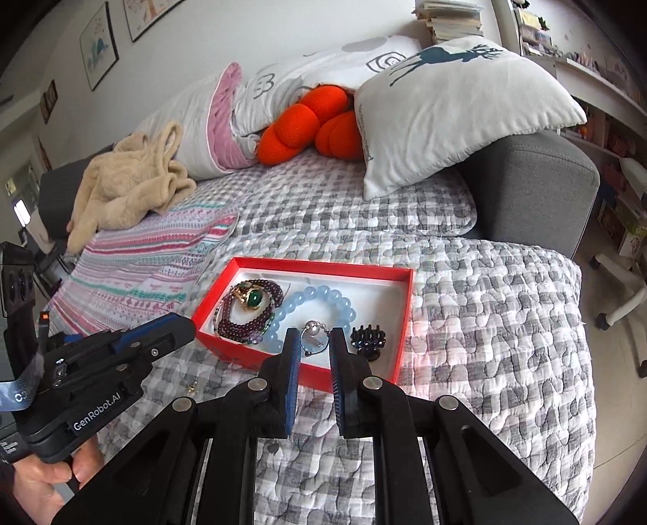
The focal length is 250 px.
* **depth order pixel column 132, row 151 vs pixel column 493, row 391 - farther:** Pixel column 132, row 151.
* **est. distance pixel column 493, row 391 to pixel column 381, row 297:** 13 centimeters.
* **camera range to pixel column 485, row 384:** 15 centimeters.
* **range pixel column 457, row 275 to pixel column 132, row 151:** 129 centimeters.
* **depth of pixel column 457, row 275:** 24 centimeters.
